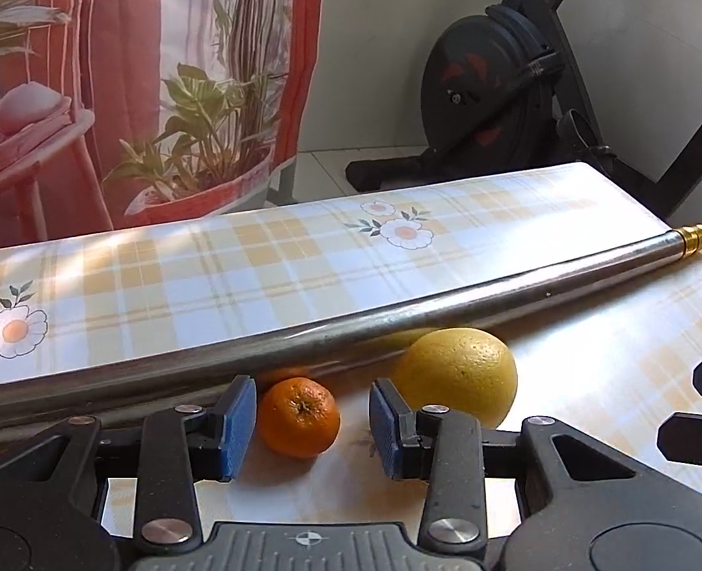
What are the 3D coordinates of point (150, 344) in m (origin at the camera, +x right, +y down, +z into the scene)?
(-0.103, 0.031, 0.236)

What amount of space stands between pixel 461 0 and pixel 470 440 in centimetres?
147.7

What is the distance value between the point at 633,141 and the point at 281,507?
1.21 meters

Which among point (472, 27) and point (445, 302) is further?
point (472, 27)

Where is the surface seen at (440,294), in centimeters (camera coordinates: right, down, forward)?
(4.8, 0.5, 26.1)

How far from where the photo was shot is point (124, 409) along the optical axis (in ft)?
0.61

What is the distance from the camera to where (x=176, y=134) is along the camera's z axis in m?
0.66

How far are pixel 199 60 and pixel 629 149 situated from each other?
1.01 m

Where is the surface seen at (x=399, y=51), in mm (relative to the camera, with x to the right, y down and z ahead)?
(151, -672, 1289)

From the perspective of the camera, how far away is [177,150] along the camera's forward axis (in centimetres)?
67.6

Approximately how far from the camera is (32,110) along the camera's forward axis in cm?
41.8

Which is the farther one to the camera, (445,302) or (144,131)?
(144,131)

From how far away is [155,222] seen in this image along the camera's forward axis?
70.8 centimetres

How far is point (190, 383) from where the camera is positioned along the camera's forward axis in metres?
0.20

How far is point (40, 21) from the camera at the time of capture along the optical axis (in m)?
0.37

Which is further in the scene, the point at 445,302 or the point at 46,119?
the point at 46,119

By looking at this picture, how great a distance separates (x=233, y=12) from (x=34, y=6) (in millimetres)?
327

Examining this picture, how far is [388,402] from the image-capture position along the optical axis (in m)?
0.12

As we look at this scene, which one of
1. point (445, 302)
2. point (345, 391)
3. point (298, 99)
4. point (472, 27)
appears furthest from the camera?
point (472, 27)

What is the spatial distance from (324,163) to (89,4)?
38.93 inches

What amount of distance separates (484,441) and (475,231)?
0.943ft

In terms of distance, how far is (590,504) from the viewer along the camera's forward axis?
0.213 feet

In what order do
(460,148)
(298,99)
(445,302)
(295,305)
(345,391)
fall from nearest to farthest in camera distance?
1. (345,391)
2. (445,302)
3. (295,305)
4. (298,99)
5. (460,148)
